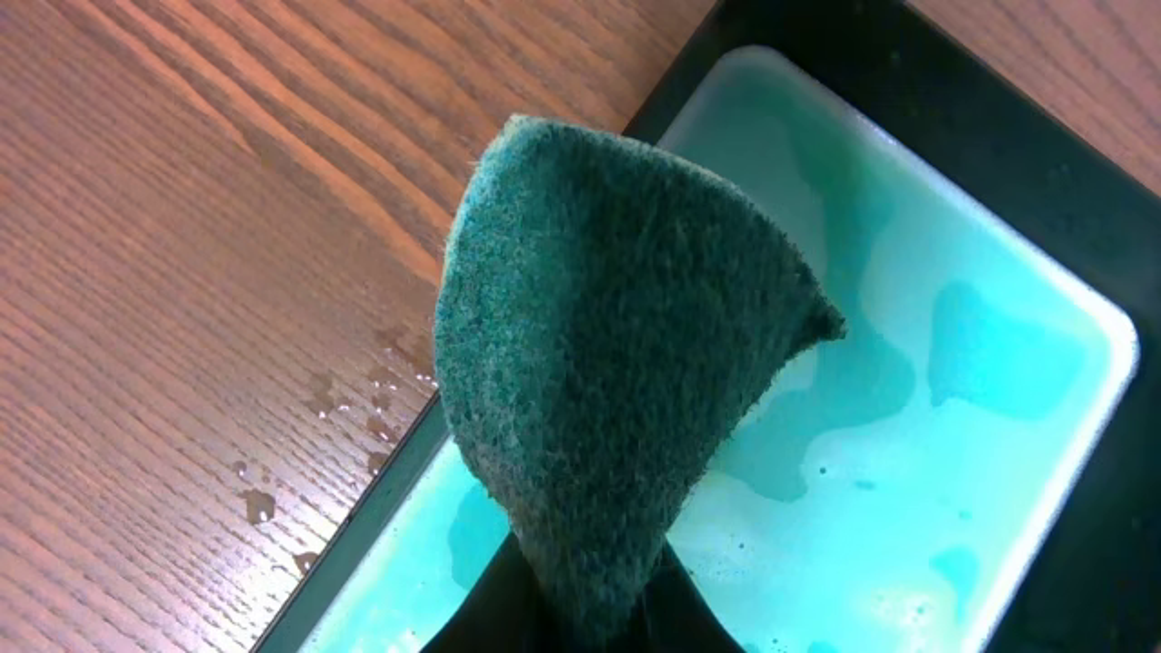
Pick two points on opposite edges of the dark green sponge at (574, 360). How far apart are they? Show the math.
Actual size ≈ 4.9 cm
Edges: (484, 481), (714, 175)
Size in the image = √((714 − 484)² + (481 − 175)²) = 383 px
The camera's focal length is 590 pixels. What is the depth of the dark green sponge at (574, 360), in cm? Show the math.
Depth = focal length × actual size ÷ size in the image = 590 × 4.9 ÷ 383 = 7.5 cm
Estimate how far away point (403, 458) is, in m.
0.16
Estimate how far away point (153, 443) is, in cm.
16.3
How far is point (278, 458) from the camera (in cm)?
16.6
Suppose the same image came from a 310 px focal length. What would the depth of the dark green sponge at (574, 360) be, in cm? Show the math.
Depth = focal length × actual size ÷ size in the image = 310 × 4.9 ÷ 383 = 4.0 cm
